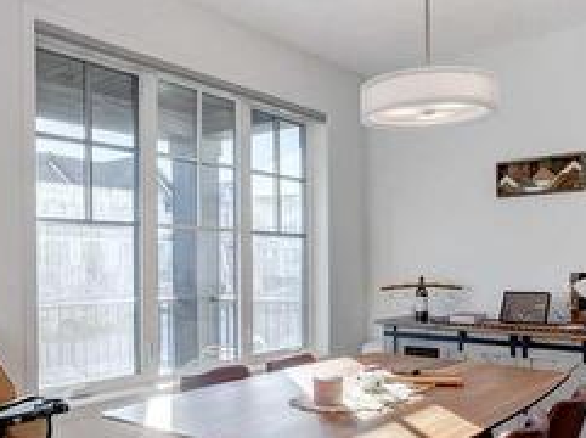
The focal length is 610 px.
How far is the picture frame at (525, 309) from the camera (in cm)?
387.9
